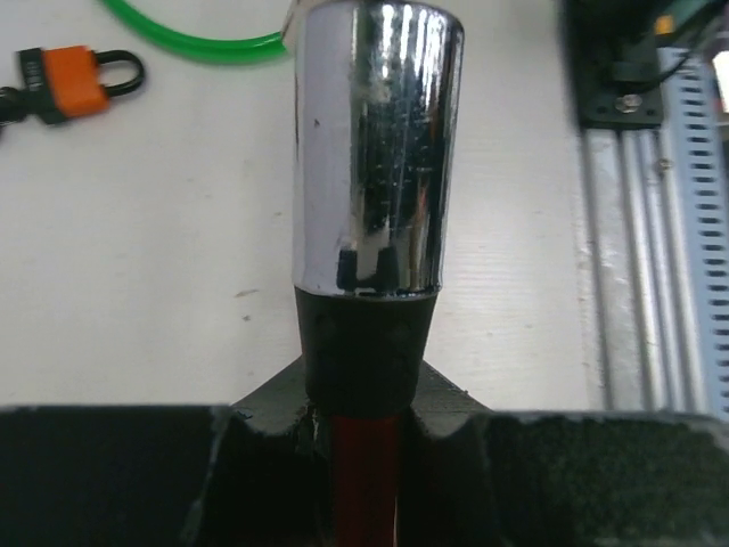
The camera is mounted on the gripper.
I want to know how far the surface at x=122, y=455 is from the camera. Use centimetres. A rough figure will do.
Its depth is about 3 centimetres.
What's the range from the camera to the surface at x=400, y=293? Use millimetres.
The depth is 66 millimetres.
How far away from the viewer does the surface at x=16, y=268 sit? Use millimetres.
The camera is 276 millimetres from the surface at x=16, y=268.
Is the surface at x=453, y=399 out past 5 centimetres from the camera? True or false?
True
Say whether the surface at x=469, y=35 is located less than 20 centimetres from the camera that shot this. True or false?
False
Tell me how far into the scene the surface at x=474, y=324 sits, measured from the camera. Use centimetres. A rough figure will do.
It's roughly 30 centimetres from the lens.
